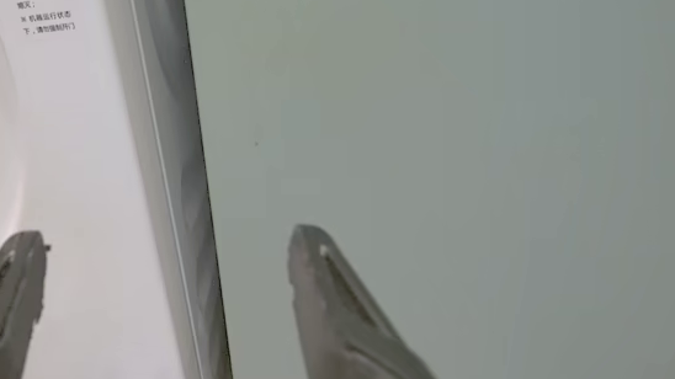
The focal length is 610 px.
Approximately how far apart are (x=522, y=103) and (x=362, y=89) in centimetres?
8.6

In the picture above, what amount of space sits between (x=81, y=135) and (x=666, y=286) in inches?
15.28

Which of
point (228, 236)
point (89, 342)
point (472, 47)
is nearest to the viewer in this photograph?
point (472, 47)

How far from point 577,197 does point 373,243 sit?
119 mm

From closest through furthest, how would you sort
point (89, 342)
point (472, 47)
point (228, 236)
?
1. point (472, 47)
2. point (228, 236)
3. point (89, 342)

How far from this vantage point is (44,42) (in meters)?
0.293

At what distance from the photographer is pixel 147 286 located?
0.410 meters

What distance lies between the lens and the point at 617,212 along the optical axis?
419 millimetres

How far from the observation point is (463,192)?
39.7 cm

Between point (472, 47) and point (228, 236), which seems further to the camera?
point (228, 236)

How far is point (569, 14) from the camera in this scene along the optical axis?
33.6 centimetres

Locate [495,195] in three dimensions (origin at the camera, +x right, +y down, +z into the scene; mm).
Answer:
(90, 3, 400)

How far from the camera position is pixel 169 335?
444 millimetres

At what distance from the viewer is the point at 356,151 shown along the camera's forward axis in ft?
1.212

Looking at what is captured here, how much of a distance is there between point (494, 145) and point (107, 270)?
0.838ft

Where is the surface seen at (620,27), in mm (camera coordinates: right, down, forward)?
(137, -82, 344)

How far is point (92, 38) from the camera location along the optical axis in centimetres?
29.7

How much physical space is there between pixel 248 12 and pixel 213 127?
7.2cm

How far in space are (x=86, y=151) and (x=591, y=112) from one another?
0.283 meters

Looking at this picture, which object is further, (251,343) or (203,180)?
(251,343)

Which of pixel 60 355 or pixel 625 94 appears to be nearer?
pixel 625 94

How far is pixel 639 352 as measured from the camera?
19.76 inches

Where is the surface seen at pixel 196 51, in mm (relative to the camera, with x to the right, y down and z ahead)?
(-74, -75, 318)
